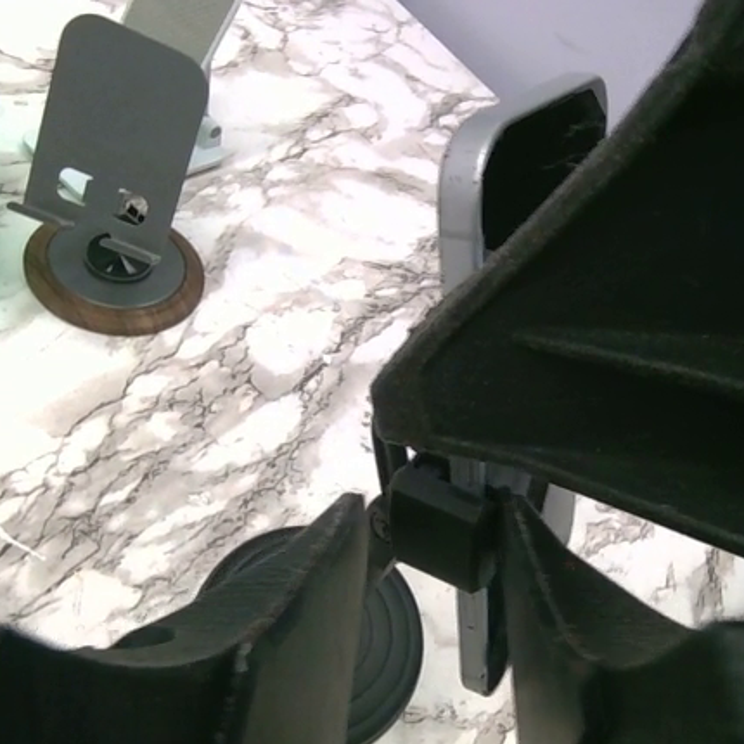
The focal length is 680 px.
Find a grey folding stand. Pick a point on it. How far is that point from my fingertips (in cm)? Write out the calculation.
Where the fingertips would meet: pixel (433, 509), depth ~ 14.9 cm
Grey folding stand: pixel (109, 269), depth ~ 37.9 cm
Ahead = object depth - fingertip depth = 37.9 - 14.9 = 23.0 cm
Right of the fingertips ~ -19.3 cm
Down from the fingertips ~ -10.6 cm
Distance = sqrt(ahead**2 + right**2 + down**2) = sqrt(23.0**2 + (-19.3)**2 + (-10.6)**2) = 31.8 cm
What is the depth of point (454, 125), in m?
0.628
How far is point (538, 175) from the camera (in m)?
0.126
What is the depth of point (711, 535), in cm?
9.2
